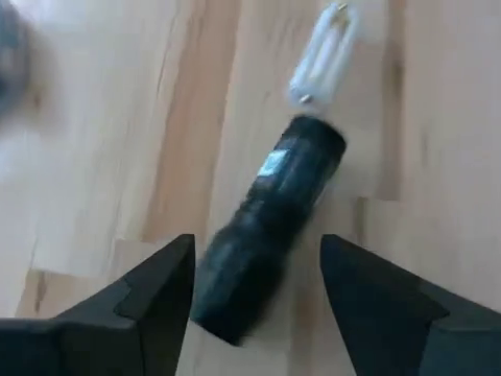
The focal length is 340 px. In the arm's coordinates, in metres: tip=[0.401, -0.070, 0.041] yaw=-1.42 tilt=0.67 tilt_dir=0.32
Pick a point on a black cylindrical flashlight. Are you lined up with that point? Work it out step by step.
Black cylindrical flashlight: pixel (277, 221)
Where the gripper would land if lowered straight down: (258, 254)
Offset right in the image ≈ 0.008 m
Offset up in the image ≈ 0.012 m
Image right, in the arm's axes = (cos(yaw), sin(yaw)) = (cos(-1.42), sin(-1.42)) = (0.150, -0.989)
Image up, in the arm's axes = (-sin(yaw), cos(yaw)) = (0.989, 0.150)
Move = offset right · image right + offset up · image up = 0.008 · (0.150, -0.989) + 0.012 · (0.989, 0.150) = (0.013, -0.006) m
New position = tip + move = (0.401, -0.070) + (0.013, -0.006) = (0.414, -0.076) m
Distance to move = √(0.013² + (-0.006)²) = 0.014 m
Lined up (within 0.02 m)? 0.014 < 0.02, so yes
